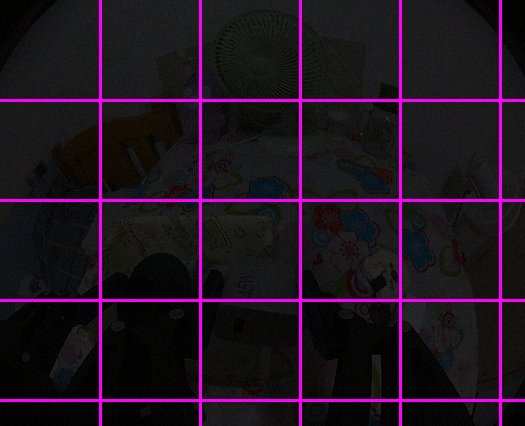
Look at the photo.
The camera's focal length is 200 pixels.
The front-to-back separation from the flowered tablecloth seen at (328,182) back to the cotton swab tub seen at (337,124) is 7.3 cm.
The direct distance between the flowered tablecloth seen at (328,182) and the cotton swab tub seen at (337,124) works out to 19.9 cm.
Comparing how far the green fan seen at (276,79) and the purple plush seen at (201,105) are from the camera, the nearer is the green fan.
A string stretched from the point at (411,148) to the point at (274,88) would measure 51.4 cm.
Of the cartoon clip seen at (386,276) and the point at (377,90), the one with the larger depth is the point at (377,90).
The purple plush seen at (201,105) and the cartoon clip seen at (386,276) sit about 53.9 cm from each other.
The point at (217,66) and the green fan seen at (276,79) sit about 12.9 cm from each other.
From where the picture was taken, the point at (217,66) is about 30.0 cm away.
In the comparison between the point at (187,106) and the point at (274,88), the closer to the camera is the point at (274,88).
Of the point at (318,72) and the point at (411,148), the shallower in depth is the point at (318,72).
